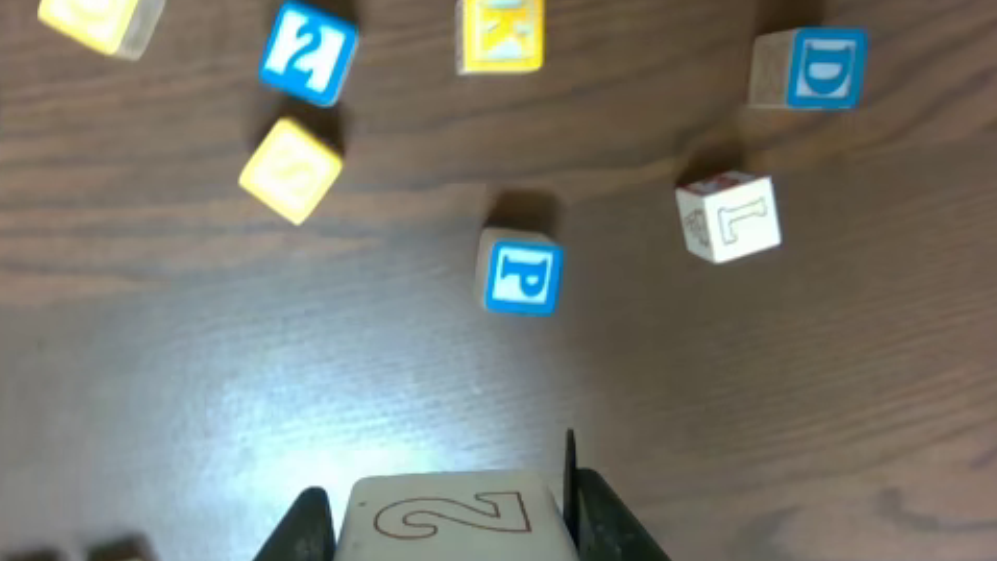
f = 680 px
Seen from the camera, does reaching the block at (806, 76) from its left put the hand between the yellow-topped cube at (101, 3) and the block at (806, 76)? yes
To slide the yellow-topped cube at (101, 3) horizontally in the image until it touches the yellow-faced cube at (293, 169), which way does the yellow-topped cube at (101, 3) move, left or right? right
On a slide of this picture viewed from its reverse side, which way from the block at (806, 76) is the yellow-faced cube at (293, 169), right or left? right
